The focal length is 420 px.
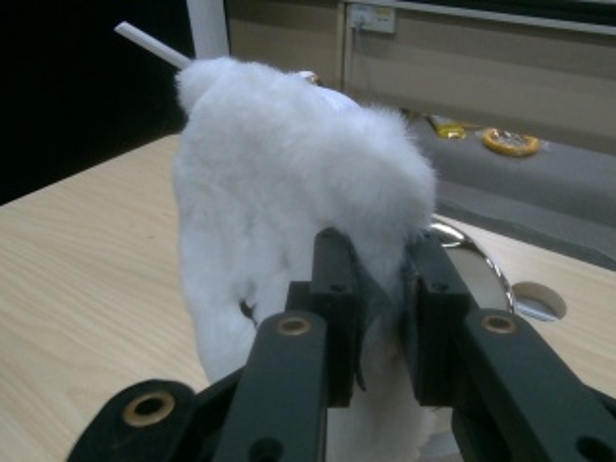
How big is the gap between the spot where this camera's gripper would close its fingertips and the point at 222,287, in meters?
0.064

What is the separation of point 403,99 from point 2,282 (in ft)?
4.906

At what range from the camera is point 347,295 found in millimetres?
76

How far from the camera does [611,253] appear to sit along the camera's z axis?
1.389 metres

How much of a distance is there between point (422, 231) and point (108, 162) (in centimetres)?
56.3

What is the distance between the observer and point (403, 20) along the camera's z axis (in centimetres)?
144.9

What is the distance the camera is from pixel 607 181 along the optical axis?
1.786m

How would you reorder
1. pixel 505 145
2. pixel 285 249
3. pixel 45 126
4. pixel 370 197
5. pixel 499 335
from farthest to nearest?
1. pixel 505 145
2. pixel 45 126
3. pixel 285 249
4. pixel 370 197
5. pixel 499 335

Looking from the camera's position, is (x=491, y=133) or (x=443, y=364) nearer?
(x=443, y=364)

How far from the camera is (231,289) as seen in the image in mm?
148

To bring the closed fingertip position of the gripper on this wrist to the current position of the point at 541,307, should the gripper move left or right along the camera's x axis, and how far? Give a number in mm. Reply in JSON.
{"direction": "right", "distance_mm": 196}

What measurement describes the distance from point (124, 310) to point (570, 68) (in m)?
1.428

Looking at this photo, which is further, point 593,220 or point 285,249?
point 593,220

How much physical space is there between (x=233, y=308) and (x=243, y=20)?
6.265 feet

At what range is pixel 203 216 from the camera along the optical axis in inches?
6.20

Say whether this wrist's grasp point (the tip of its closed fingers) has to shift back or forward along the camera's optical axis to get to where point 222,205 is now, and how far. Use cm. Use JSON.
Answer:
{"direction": "forward", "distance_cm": 3.2}

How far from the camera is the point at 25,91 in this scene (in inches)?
31.95

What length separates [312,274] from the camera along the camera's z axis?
0.268ft

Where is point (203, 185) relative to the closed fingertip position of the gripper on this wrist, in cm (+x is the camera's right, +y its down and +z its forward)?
(-5.2, -2.4, 3.7)

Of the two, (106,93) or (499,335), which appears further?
(106,93)

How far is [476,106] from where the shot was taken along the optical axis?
147.2 cm

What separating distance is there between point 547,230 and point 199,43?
1586mm

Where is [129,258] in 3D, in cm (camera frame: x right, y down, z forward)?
(-17.2, 2.7, 41.5)

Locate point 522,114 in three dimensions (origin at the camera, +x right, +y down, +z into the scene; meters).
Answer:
(0.741, -0.402, 1.394)

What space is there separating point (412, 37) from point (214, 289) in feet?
5.058

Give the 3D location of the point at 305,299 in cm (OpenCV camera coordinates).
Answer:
(0.0, 1.4, 8.3)

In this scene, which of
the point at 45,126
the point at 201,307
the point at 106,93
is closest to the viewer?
the point at 201,307
